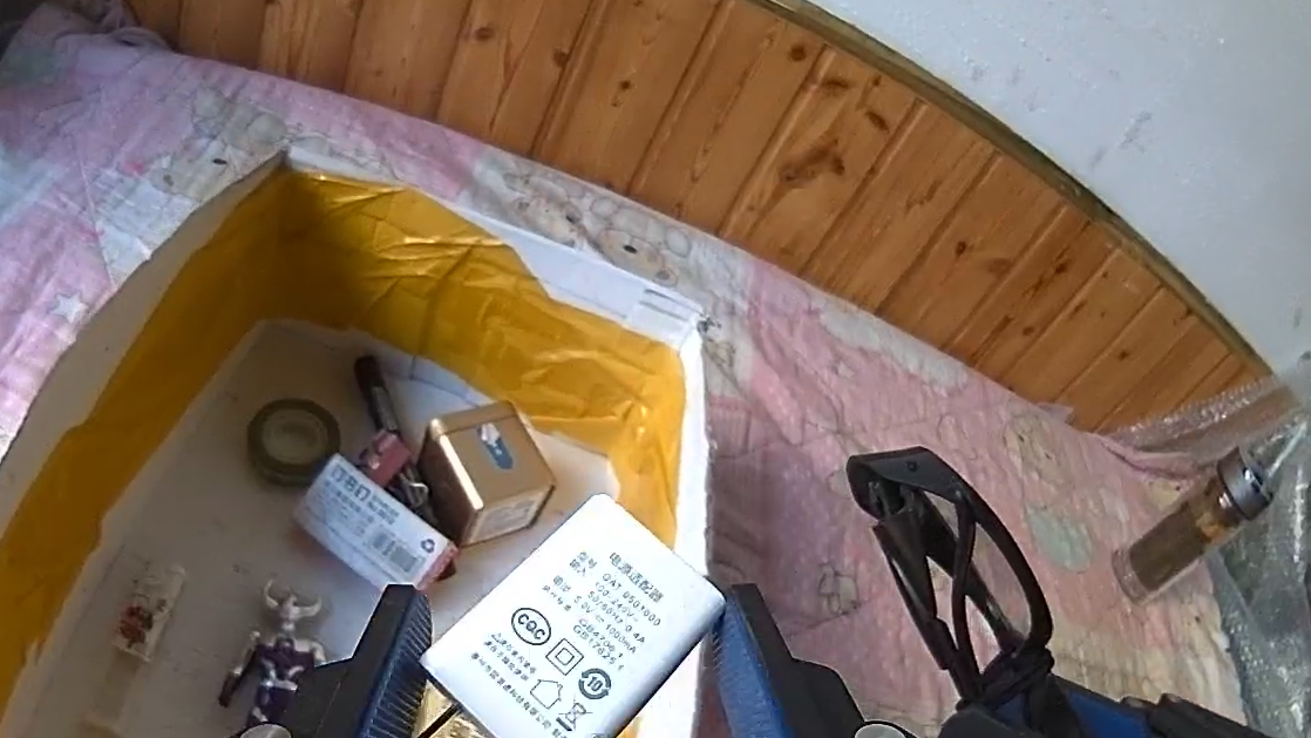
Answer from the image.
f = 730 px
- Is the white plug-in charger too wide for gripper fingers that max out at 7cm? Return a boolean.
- false
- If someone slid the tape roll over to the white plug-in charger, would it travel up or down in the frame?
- down
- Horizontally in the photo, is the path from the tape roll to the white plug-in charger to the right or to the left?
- right
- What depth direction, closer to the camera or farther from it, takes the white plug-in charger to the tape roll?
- farther
